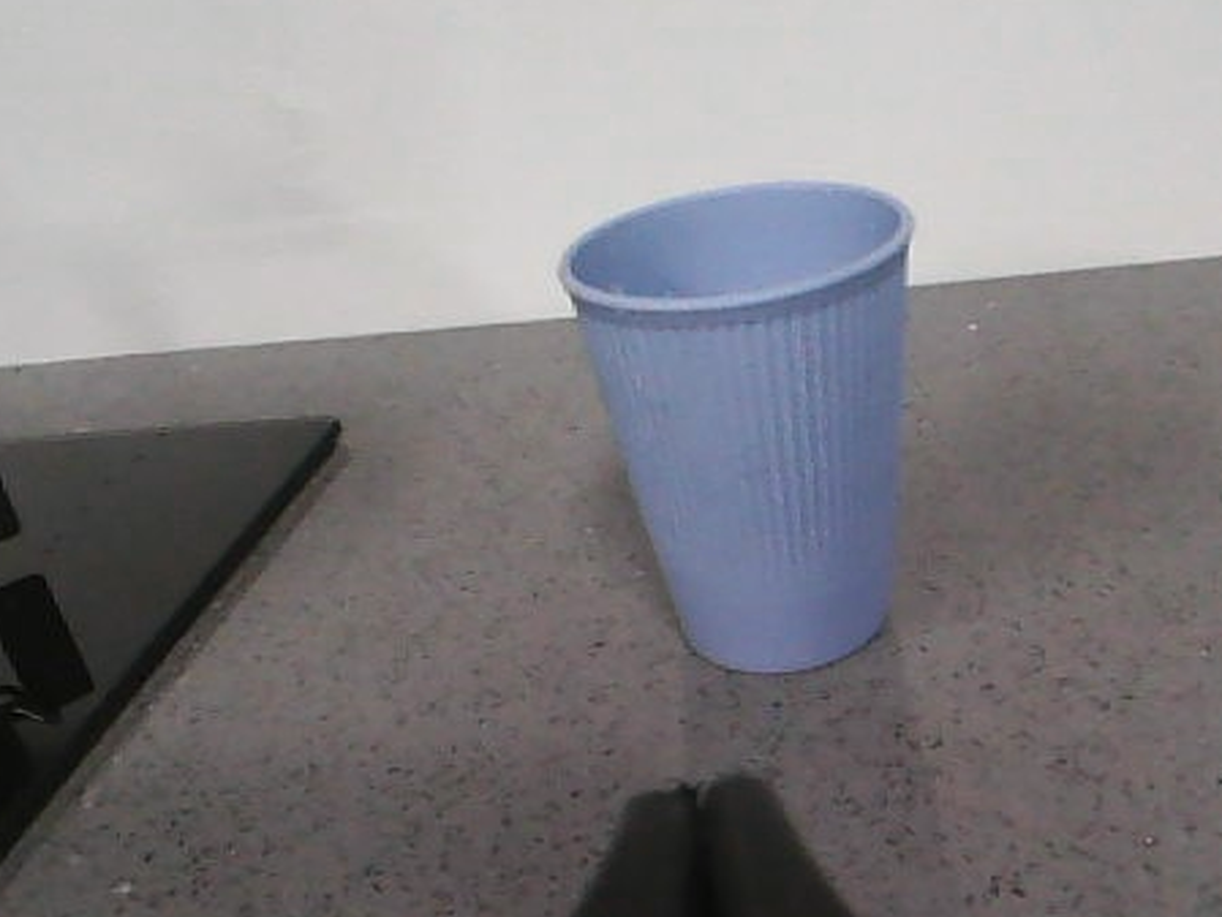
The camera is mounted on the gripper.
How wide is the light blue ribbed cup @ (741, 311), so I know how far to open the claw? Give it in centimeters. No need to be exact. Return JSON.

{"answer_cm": 7}

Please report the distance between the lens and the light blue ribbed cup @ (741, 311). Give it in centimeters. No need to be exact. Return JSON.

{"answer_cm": 27}

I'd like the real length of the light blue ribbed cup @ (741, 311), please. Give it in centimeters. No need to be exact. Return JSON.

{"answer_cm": 12}

